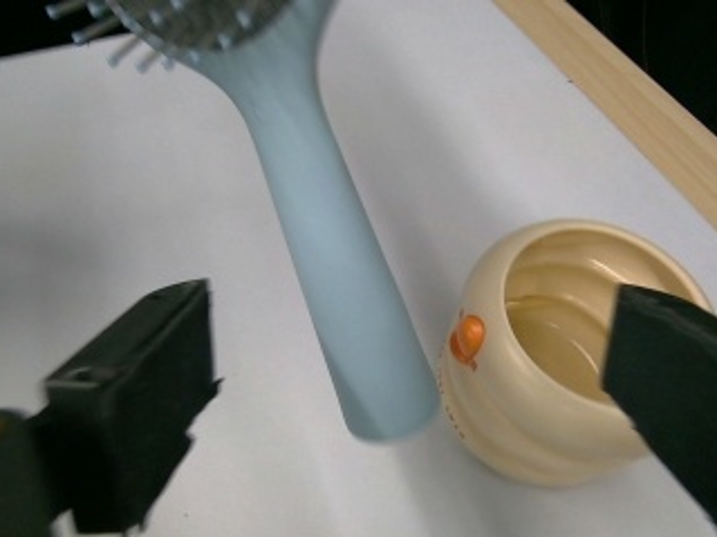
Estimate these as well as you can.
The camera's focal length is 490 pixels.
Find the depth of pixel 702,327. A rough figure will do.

approx. 7 centimeters

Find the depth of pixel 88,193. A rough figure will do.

approx. 34 centimeters

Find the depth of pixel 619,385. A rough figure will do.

approx. 9 centimeters

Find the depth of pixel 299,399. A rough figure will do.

approx. 27 centimeters

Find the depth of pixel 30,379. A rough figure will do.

approx. 27 centimeters

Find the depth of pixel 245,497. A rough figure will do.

approx. 24 centimeters

